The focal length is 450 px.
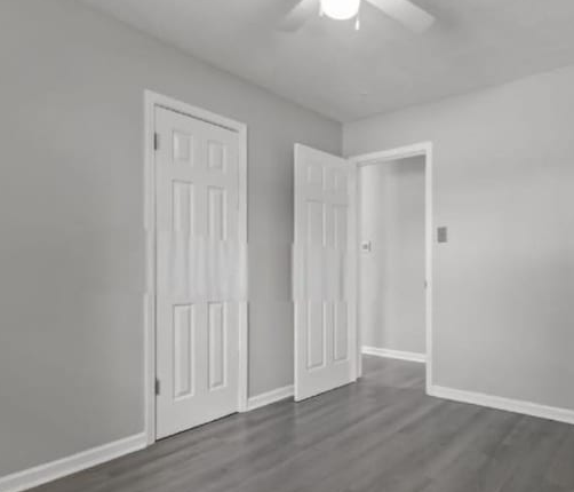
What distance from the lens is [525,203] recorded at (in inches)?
139

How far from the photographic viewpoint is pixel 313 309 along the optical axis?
3849 mm

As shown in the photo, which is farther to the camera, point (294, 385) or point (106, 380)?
point (294, 385)

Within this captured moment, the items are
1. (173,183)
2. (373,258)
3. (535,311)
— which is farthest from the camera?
(373,258)

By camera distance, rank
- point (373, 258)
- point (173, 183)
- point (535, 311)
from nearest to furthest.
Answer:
point (173, 183), point (535, 311), point (373, 258)

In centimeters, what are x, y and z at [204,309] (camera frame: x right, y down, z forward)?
(-57, 44, 305)

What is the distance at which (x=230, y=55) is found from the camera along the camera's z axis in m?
3.10

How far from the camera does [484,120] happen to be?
12.3 ft

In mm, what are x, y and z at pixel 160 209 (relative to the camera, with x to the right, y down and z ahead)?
(-795, -223, 2793)

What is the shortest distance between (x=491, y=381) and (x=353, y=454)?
1.59 m

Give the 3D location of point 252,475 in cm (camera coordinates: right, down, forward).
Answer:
(-18, 120, 230)

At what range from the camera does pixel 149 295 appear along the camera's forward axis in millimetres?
2687

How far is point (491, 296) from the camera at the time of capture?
3.64 meters

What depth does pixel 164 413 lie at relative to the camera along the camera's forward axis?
2.75 metres

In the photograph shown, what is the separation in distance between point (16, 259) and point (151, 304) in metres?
0.82

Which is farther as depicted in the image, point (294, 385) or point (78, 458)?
point (294, 385)

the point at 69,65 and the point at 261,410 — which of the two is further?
the point at 261,410

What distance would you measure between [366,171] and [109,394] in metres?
4.36

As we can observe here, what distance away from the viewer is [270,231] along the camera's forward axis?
366 centimetres

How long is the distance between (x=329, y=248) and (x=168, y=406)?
2006 mm

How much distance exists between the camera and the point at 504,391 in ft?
11.6

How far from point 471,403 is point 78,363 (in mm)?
2992

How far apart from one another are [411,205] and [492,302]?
2125mm
